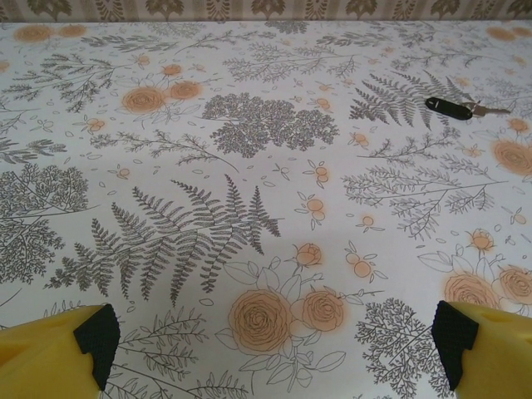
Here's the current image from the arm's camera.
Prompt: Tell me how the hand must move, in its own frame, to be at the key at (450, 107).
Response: right 19.2 cm, up 1.1 cm and forward 28.5 cm

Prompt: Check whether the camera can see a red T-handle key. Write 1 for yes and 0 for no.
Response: 0

